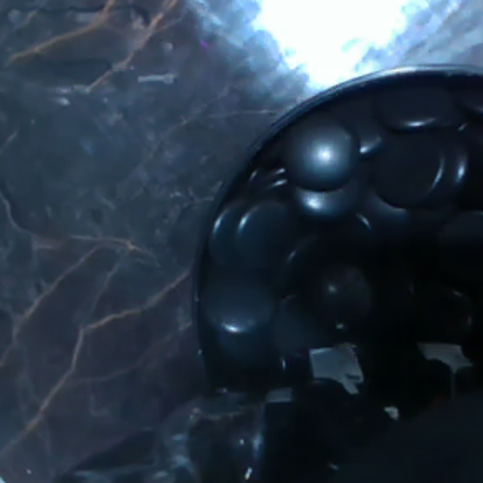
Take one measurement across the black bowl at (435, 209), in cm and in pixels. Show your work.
Real size ≈ 7.5 cm
Opposite edges: (433, 68), (442, 341)
Apparent size = sqrt((442 - 433)^2 + (341 - 68)^2) = 273 px
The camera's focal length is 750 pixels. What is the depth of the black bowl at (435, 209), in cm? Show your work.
Distance from the camera = focal length * real size / apparent size = 750 * 7.5 / 273 = 20.6 cm
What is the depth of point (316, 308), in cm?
20.7
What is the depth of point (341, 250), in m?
0.21
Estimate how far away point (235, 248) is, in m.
0.20
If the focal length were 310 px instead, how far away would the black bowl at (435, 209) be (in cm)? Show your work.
Distance from the camera = focal length * real size / apparent size = 310 * 7.5 / 273 = 8.5 cm
